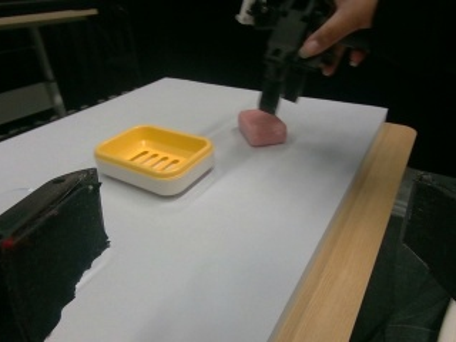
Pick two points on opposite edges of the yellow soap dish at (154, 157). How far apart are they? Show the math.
True span: about 13.8 cm
Opposite edges: (97, 146), (205, 172)
Apparent span = sqrt((205 - 97)^2 + (172 - 146)^2) = 111 px
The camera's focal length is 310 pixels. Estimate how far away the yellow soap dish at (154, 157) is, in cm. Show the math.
Distance from the camera = focal length * true span / apparent span = 310 * 13.8 / 111 = 38.5 cm
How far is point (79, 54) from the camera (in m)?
2.106
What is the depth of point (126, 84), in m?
2.118
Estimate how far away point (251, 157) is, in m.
0.412
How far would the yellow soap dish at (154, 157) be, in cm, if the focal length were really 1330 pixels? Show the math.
Distance from the camera = focal length * true span / apparent span = 1330 * 13.8 / 111 = 165.4 cm
